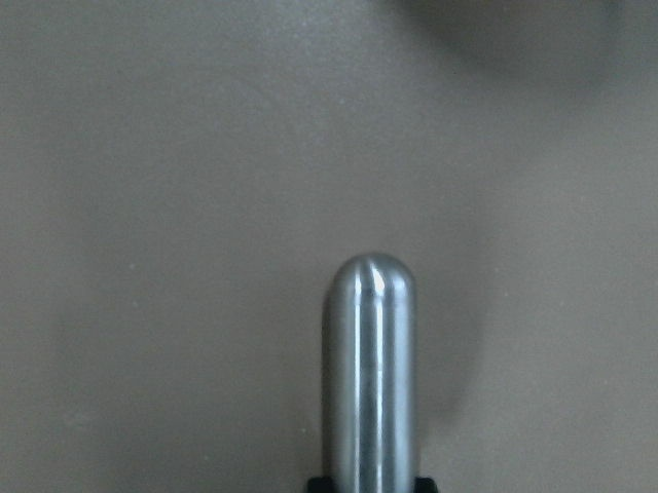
**Question:** What's the distance to pixel 396,401 from the camera position in metres?
**Answer:** 0.141m

**Question:** What's the distance to pixel 492,204 from the camera position in metres?
**Answer:** 0.152m

**Question:** What's the distance to pixel 369,267 from the camera position in metres?
**Answer:** 0.144m

**Question:** What's the distance to pixel 624,347 from the camera position in metres?
**Answer:** 0.162m

**Question:** What's the distance to pixel 63,334 from the camera position in metres?
**Answer:** 0.142m

**Question:** What's the distance to pixel 57,419 from the camera position in metres?
**Answer:** 0.144m

**Question:** Not the pixel distance, the real one: how far is pixel 396,401 from pixel 492,204 in metres?
**Answer:** 0.068m

